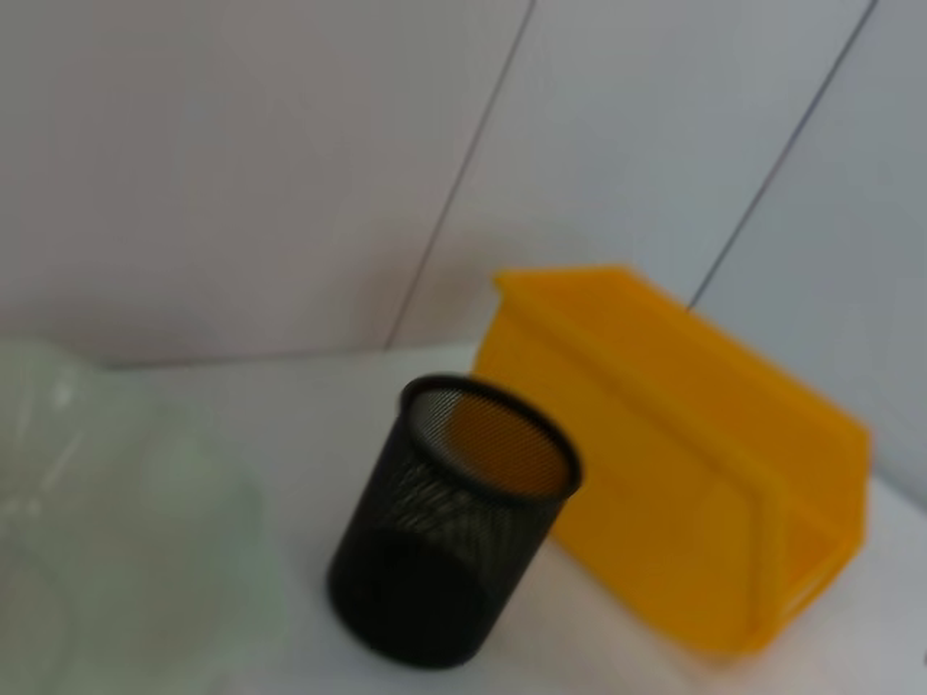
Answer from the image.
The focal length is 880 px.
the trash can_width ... 25.9cm
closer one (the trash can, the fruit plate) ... The fruit plate
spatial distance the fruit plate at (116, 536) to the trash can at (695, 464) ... 29.0cm
